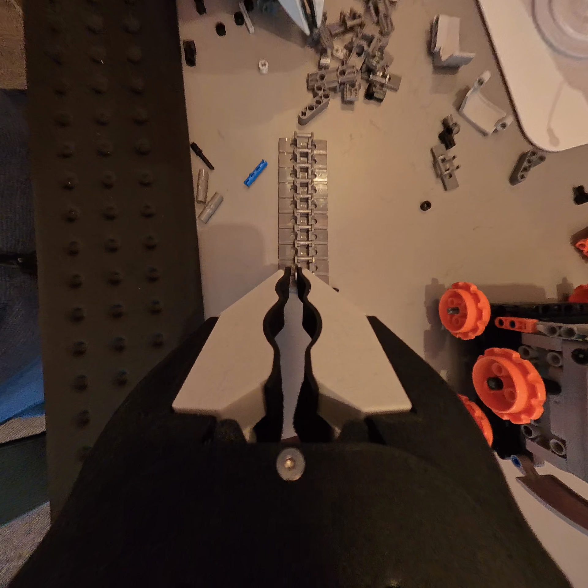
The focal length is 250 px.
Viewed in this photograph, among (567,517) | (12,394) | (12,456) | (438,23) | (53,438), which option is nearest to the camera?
(567,517)

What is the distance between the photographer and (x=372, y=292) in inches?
7.70

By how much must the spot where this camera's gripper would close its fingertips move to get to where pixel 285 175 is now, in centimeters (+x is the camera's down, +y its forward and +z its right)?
(-7.9, 4.2, -0.7)

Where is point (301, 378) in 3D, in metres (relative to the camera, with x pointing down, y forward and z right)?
(0.064, 0.187, 0.006)

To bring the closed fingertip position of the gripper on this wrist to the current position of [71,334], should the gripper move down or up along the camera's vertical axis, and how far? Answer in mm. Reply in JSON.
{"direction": "down", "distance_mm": 41}

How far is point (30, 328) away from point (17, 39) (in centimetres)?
149.1

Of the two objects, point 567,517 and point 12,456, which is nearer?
point 567,517

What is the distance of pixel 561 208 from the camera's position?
21.3 cm

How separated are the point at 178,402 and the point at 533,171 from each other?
310 millimetres

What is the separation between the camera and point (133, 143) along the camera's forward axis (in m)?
0.167

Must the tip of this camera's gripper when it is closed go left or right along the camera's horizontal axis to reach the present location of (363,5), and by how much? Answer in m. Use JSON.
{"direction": "right", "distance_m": 0.058}

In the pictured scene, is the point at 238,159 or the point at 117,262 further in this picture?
the point at 238,159

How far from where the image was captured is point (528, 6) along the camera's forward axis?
21.8 centimetres

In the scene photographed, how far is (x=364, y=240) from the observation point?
0.648 ft

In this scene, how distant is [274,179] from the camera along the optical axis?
7.66 inches

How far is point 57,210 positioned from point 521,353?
308 millimetres

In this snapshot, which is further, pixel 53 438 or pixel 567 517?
pixel 53 438

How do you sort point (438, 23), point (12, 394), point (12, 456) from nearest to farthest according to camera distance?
1. point (438, 23)
2. point (12, 394)
3. point (12, 456)

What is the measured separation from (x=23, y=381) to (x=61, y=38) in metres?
0.268

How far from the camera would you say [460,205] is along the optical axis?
0.206 meters

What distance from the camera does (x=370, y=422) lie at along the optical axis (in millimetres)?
61

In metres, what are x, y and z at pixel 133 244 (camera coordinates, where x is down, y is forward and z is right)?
(-0.032, 0.163, -0.106)

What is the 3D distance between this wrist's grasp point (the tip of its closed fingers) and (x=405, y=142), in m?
0.153

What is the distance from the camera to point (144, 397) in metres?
0.066

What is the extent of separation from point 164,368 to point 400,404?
0.067 meters

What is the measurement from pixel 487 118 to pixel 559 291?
0.520 ft

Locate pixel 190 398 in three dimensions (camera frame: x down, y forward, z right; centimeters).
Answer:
(2.8, 6.5, -2.8)
